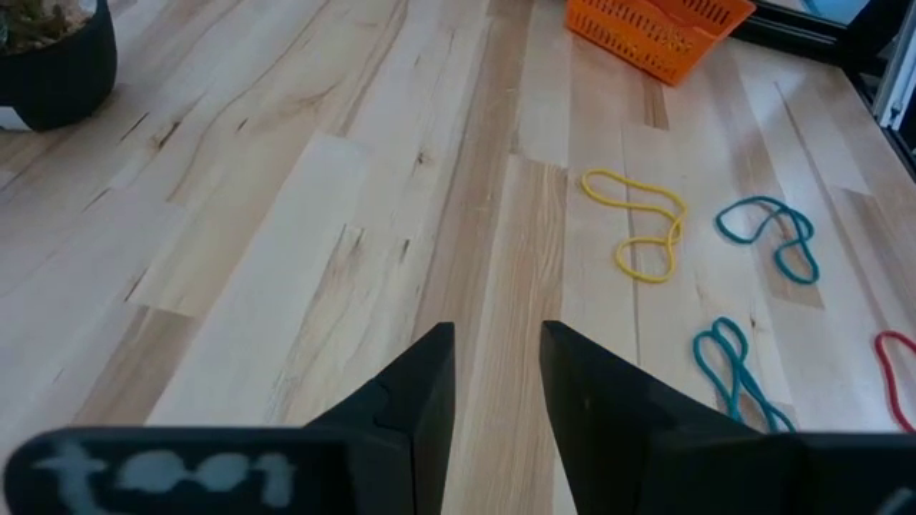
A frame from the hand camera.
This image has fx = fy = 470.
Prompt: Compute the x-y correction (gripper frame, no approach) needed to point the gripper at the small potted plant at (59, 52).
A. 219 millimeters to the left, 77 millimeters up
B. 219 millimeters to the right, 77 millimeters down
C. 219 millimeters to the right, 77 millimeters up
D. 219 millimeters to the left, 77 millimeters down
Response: A

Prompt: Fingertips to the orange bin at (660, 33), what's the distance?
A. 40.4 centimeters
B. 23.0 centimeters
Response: A

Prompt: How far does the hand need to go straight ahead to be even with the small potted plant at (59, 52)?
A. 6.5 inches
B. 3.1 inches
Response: A

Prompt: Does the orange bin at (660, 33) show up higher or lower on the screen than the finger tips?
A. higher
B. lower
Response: A

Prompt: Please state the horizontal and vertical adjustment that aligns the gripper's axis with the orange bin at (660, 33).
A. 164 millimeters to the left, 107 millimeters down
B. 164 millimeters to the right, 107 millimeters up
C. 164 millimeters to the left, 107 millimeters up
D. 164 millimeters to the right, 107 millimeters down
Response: B

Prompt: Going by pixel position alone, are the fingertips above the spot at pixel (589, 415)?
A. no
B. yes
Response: B

